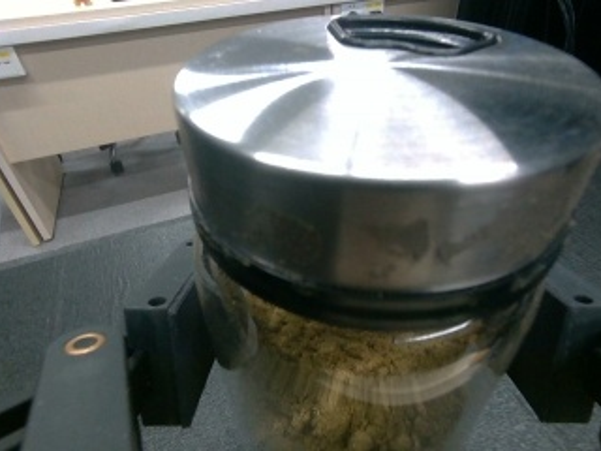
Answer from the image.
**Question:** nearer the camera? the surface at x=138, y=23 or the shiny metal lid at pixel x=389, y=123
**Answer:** The shiny metal lid at pixel x=389, y=123

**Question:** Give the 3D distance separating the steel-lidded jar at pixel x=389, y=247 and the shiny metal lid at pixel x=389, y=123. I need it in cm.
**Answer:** 1.6 cm

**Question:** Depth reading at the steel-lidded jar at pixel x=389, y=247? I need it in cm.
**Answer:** 5.1 cm

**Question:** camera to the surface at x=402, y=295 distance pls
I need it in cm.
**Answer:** 5.6 cm

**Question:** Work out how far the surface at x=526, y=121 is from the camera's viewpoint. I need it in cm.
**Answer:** 5.3 cm

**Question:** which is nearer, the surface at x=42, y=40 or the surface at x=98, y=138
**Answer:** The surface at x=42, y=40

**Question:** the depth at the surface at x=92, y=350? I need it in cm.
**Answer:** 6.8 cm

